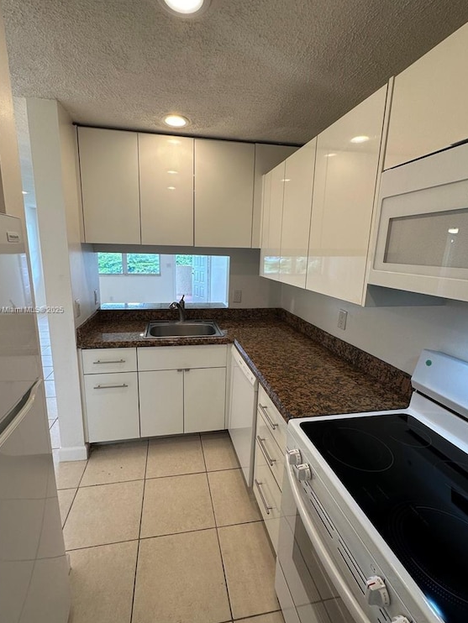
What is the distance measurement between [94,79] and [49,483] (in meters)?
1.87

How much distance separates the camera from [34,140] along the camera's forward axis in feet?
5.25

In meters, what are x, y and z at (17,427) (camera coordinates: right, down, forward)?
(-0.63, 0.34, 0.79)

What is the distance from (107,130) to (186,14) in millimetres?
1203

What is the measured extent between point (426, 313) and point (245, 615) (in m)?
1.57

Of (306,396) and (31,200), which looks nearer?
(306,396)

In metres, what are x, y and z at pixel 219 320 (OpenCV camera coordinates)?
(-0.14, 0.09, 2.64)

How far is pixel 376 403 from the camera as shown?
1.29 m

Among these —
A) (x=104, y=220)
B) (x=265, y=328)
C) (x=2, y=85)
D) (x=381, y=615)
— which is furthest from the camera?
(x=265, y=328)

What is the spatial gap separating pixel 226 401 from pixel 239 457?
41 centimetres

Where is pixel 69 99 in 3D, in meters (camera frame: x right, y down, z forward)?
(-0.96, -1.23, 1.56)

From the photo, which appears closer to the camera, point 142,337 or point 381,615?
point 381,615

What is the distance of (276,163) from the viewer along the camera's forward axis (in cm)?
227

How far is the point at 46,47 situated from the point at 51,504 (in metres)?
1.88

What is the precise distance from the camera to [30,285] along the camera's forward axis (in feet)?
3.12

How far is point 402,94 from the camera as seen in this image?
0.95 m

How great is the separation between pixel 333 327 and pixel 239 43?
1.60m

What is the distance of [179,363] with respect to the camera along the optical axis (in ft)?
6.85

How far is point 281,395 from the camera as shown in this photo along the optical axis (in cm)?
129

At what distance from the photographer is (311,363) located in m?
1.72

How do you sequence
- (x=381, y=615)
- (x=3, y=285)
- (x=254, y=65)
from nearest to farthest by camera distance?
(x=381, y=615), (x=3, y=285), (x=254, y=65)

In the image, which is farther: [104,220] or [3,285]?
[104,220]

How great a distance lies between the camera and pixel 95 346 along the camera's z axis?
190cm
